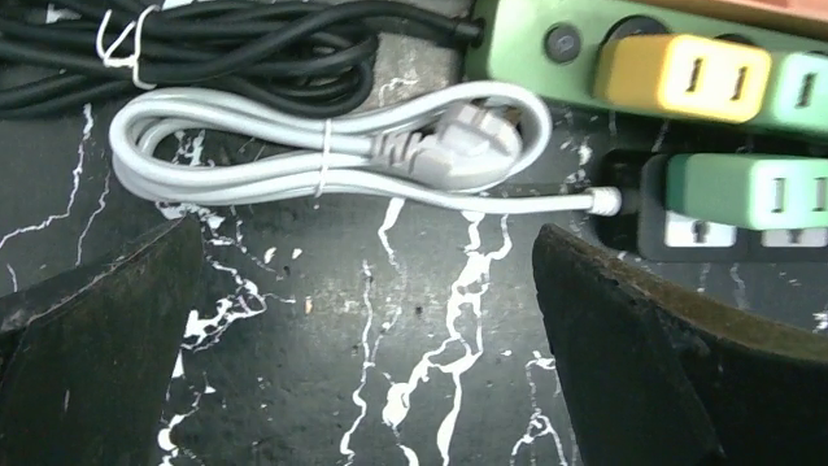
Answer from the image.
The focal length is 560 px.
Between the free white outlet at pixel x=689, y=233 and the image centre, which has the larger pixel x-coordinate, the object or the centre?
(A) the centre (B) the object
Answer: B
Which direction should the free white outlet at pixel x=689, y=233 be nudged, left or right, to bring it sideways toward the green power strip at pixel x=552, y=24 in the picture?
(A) left (B) right
Answer: A
In the camera's view, which direction should the gripper travel to reach the green power strip at pixel x=552, y=24, left or right?
(A) left (B) right
Answer: B
